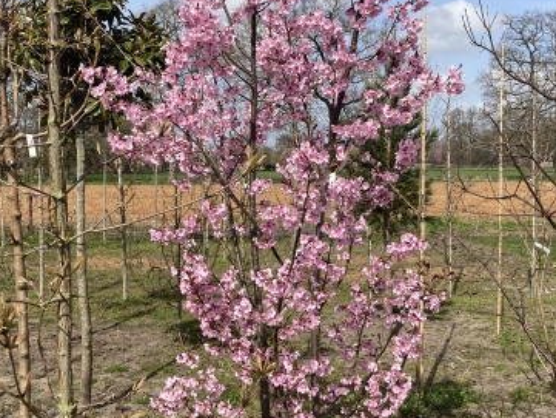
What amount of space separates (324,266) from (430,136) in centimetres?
794

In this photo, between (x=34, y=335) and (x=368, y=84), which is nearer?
(x=34, y=335)

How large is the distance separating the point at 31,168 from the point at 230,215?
1120 centimetres

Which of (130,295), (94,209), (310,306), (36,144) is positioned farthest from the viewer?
(94,209)

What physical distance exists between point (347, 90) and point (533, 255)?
128 inches

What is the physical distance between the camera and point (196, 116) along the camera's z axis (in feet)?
10.5

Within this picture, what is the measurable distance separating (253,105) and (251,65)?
203 mm

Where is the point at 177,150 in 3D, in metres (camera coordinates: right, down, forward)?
(-0.53, -0.31, 3.35)

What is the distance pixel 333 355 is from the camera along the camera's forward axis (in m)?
6.68

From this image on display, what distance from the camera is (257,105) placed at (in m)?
3.49

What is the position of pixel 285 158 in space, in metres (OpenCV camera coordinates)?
(0.04, -0.28, 3.41)

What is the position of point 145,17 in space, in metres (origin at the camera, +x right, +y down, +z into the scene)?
(-1.18, -1.71, 5.68)

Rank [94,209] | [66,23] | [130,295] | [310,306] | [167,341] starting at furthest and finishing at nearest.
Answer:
[94,209] > [130,295] > [167,341] > [66,23] > [310,306]

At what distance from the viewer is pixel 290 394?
3.53m

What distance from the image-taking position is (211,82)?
3.24 m

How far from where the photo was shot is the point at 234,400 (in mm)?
5421

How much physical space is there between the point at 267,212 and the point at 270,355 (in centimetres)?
74

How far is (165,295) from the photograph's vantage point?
959 centimetres

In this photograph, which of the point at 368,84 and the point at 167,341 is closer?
the point at 167,341

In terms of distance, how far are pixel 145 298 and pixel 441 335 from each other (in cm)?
436

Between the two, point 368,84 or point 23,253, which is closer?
point 23,253

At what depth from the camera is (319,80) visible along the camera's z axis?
3346 mm

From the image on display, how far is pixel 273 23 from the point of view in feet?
10.8
